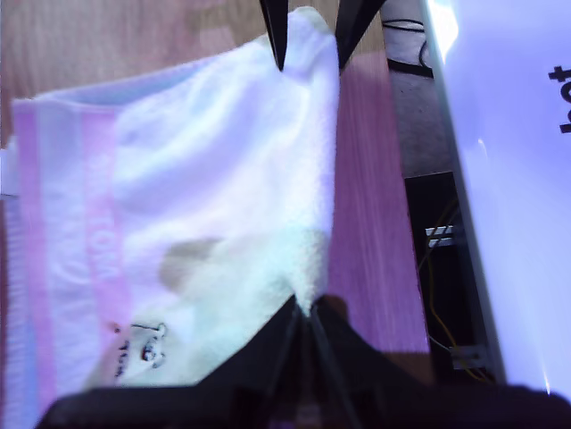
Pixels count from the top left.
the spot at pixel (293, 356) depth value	10.7 cm.
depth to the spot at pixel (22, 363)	24.3 cm.
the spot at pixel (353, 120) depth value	26.3 cm.
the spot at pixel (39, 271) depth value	25.2 cm.
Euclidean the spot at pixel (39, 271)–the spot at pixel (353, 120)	22.0 cm.
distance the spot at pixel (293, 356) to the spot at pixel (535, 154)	20.2 cm.
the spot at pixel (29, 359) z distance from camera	24.2 cm.
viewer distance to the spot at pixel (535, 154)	23.3 cm.
